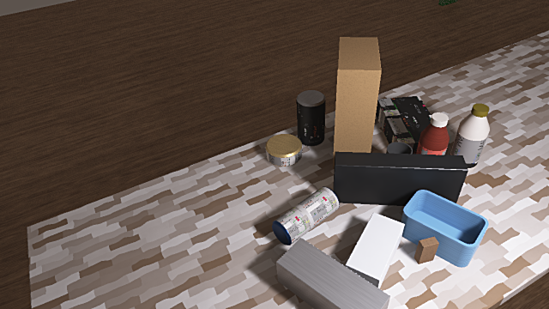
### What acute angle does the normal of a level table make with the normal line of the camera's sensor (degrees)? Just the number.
49

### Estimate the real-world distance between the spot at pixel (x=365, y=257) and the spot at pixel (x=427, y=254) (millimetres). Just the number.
114

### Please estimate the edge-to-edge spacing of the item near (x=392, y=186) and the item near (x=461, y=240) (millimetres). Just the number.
9

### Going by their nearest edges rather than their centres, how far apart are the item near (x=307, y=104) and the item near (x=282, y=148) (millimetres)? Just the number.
13

